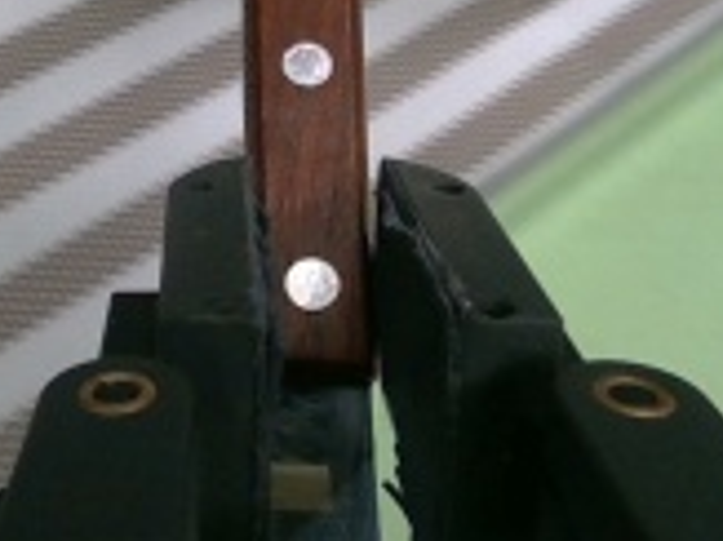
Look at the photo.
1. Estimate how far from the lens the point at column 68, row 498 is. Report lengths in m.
The distance from the camera to the point at column 68, row 498 is 0.06 metres.
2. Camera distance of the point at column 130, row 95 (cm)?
The point at column 130, row 95 has a depth from the camera of 19 centimetres.
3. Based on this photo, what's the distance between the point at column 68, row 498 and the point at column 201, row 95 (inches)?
Between the point at column 68, row 498 and the point at column 201, row 95, the distance is 6 inches.
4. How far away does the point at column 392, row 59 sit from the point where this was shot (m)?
The z-distance from the camera to the point at column 392, row 59 is 0.22 metres.
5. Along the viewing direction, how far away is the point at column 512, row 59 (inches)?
The range from the camera to the point at column 512, row 59 is 9 inches.
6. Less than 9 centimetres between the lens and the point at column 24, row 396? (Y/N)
N.
